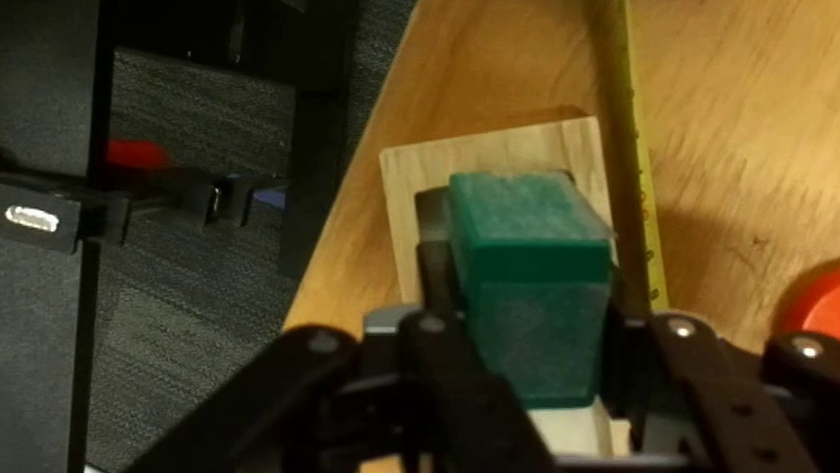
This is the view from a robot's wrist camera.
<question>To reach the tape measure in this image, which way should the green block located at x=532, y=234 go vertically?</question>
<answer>up</answer>
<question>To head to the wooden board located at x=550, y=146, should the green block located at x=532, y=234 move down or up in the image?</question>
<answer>up</answer>
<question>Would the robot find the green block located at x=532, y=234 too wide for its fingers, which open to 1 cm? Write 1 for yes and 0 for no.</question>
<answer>1</answer>
